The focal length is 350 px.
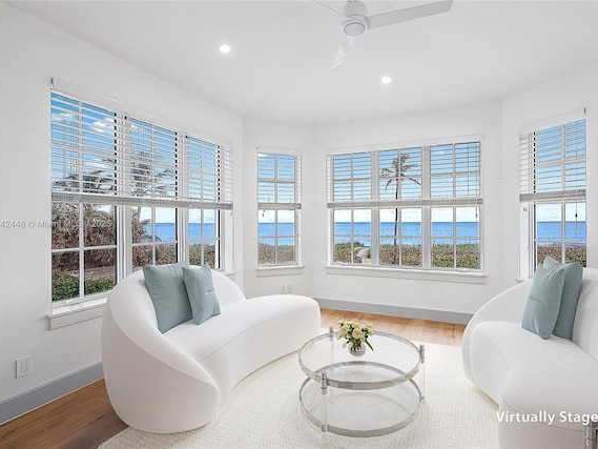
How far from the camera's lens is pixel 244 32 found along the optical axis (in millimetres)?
2689

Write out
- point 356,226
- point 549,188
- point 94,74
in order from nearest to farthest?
point 94,74, point 549,188, point 356,226

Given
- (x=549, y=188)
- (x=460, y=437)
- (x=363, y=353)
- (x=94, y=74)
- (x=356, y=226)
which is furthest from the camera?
(x=356, y=226)

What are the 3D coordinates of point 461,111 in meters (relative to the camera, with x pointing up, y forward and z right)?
(1.38, 4.22, 2.00)

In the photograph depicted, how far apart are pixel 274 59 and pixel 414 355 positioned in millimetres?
2678

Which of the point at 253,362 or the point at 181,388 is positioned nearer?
the point at 181,388

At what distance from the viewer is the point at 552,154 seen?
11.6ft

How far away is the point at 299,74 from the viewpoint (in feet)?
11.2

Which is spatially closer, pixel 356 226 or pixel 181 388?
pixel 181 388

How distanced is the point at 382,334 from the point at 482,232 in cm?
230

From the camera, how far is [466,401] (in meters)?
2.35

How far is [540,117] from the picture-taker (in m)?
3.54

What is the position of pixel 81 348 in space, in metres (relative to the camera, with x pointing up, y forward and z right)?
(-0.97, 2.81, -1.69)

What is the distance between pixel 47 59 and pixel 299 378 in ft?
9.90

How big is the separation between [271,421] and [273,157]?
356 cm

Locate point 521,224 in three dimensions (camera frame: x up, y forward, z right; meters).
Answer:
(0.00, 3.82, 2.49)

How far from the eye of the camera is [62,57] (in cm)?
271

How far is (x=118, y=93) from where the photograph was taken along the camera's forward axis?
313cm

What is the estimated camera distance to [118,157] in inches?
125

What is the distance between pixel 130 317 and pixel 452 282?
3.60m

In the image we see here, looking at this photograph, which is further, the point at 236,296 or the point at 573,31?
the point at 236,296

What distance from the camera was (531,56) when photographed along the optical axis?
2958 mm

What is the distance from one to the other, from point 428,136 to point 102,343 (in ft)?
13.3
